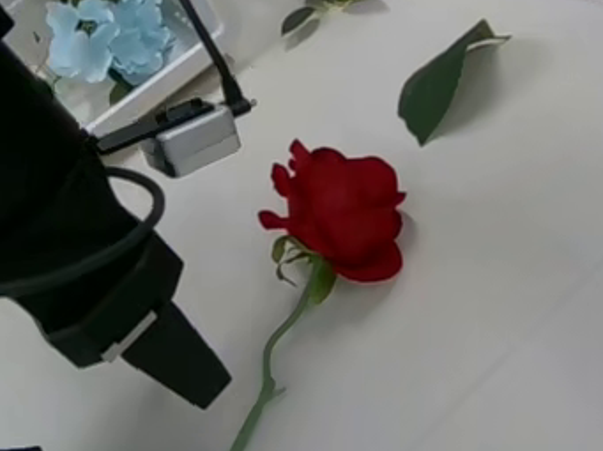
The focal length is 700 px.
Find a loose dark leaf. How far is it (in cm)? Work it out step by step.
Location: (444, 80)
Opposite edges: (407, 125), (485, 21)
Span in the image = sqrt((485 - 407)**2 + (125 - 21)**2) = 130 px
True span ~ 9.3 cm
Distance = focal length * true span / span in the image = 700 * 9.3 / 130 = 50.1 cm
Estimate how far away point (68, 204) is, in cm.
29.6
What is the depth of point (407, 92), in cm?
51.9
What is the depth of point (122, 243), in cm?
29.4
